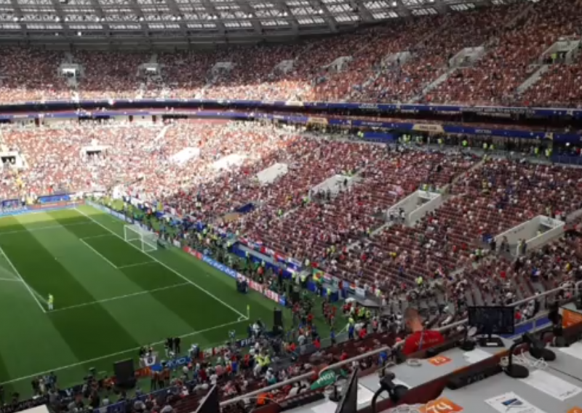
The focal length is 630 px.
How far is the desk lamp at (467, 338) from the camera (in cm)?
742.4
